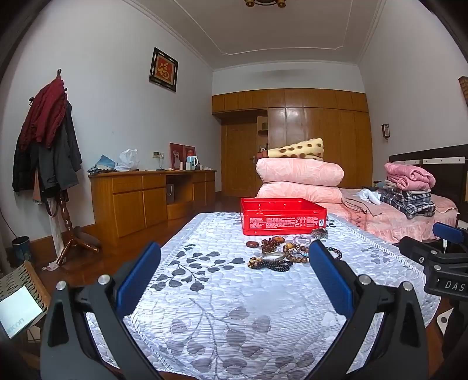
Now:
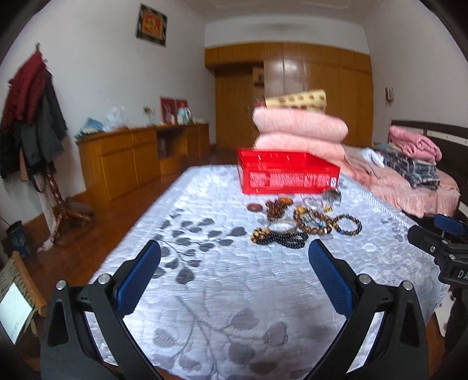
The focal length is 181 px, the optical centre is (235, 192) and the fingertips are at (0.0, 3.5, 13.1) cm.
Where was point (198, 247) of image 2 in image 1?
[206, 270]
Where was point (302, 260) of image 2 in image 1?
[286, 279]
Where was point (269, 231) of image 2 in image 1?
[261, 259]
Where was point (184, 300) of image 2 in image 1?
[196, 300]
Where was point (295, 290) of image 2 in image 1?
[278, 296]
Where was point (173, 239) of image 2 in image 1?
[187, 264]
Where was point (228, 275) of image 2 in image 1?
[228, 287]
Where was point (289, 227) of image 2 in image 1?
[278, 257]
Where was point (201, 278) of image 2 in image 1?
[208, 288]
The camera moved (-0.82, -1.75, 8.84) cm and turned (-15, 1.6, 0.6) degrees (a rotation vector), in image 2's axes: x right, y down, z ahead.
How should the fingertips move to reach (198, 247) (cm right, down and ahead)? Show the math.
In image 1: (206, 270)
Lens distortion: too large to triangulate
Depth by eye: about 23.1 cm
Right of the camera: about -5.0 cm
Down from the camera: about 7.5 cm
Offset = (right, down, depth) - fingertips = (-5.0, 7.5, 23.1) - (0.0, 3.5, 13.1) = (-5.0, 4.0, 10.0) cm
Between the fingers? no
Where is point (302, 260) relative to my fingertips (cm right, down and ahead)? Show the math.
In image 1: (286, 279)
Lens distortion: too large to triangulate
Depth by eye: about 20.3 cm
Right of the camera: about 8.4 cm
Down from the camera: about 8.6 cm
Offset = (right, down, depth) - fingertips = (8.4, 8.6, 20.3) - (0.0, 3.5, 13.1) = (8.4, 5.1, 7.2) cm
Between the fingers? no
